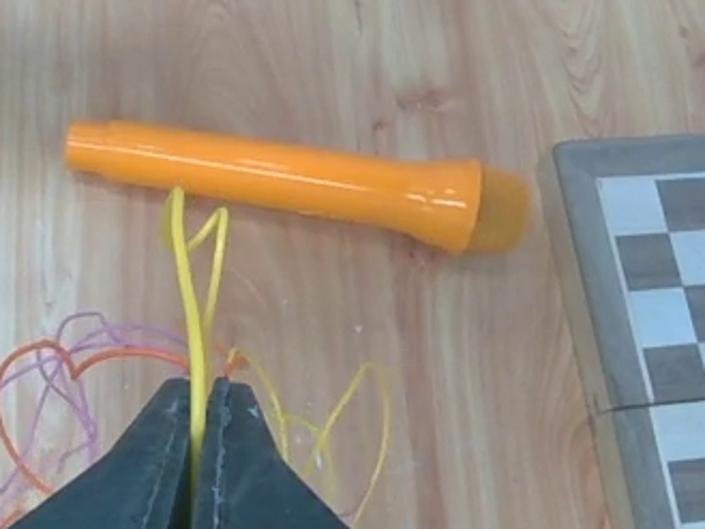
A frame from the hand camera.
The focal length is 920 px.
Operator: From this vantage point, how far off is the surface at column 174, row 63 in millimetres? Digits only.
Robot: 499
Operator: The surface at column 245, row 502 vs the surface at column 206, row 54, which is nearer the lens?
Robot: surface at column 245, row 502
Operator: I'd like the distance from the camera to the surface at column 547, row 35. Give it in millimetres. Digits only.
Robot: 560
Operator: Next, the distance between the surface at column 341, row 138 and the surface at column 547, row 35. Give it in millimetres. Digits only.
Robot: 145
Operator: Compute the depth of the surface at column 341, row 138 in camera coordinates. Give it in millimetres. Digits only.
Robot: 508
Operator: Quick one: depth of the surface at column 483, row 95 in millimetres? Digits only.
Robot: 537
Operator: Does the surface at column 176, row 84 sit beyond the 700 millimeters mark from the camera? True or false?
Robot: false
